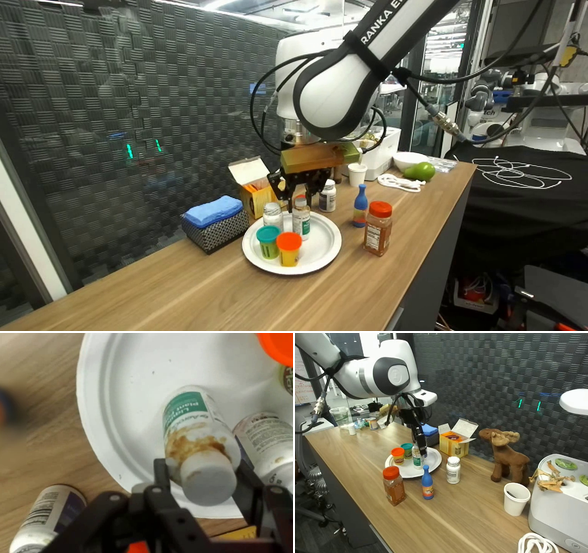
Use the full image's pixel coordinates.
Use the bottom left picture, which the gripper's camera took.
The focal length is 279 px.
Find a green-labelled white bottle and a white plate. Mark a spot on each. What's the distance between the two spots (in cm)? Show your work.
Green-labelled white bottle: pixel (189, 425), depth ~ 15.7 cm
White plate: pixel (133, 376), depth ~ 20.5 cm
Offset across the image ~ 5.2 cm
Depth offset = 20.5 - 15.7 = 4.8 cm
Straight-line distance = sqrt(offset across the image**2 + depth offset**2) = sqrt(5.2**2 + 4.8**2) = 7.1 cm
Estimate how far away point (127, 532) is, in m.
0.117
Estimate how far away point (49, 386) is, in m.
0.215
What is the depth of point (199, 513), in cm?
25.1
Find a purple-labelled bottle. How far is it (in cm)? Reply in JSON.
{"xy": [48, 517], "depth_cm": 21.8}
